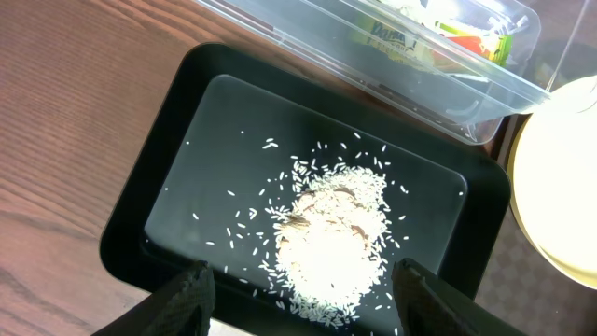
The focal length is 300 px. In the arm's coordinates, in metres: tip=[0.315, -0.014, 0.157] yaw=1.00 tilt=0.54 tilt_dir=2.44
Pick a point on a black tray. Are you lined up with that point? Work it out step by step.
Black tray: at (140, 195)
Where the gripper would land: (283, 224)
Offset right in the picture ≈ -0.119 m
Offset up in the picture ≈ 0.022 m
Picture right, in the arm's axes = (cos(yaw), sin(yaw)) = (cos(1.00), sin(1.00)) = (0.540, 0.841)
Picture up, in the arm's axes = (-sin(yaw), cos(yaw)) = (-0.841, 0.540)
Move = offset right × picture right + offset up × picture up = -0.119 × (0.540, 0.841) + 0.022 × (-0.841, 0.540) = (-0.083, -0.088) m
Target = tip + move = (0.315, -0.014) + (-0.083, -0.088) = (0.232, -0.102) m
Length of the move = √((-0.083)² + (-0.088)²) = 0.121 m
Lined up (within 0.02 m)? 0.121 ≥ 0.02, so no
